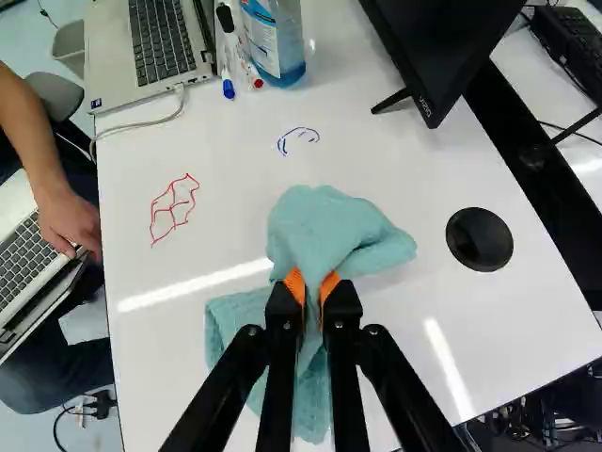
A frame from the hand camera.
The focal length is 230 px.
Can you estimate how wide the round black disc @ 479,240 actually is? Roughly is fine. Spell it out. nine centimetres
What depth does the camera see the round black disc @ 479,240 at? Roughly is fine. Spell it out. thirty centimetres
Of the glossy white table @ 411,325 and the red pen scrawl @ 171,207, which is a longer way from the camera? the red pen scrawl
Using depth, how far is the red pen scrawl @ 171,207 from the glossy white table @ 411,325? Roughly is fine. Spell it out. thirty-seven centimetres
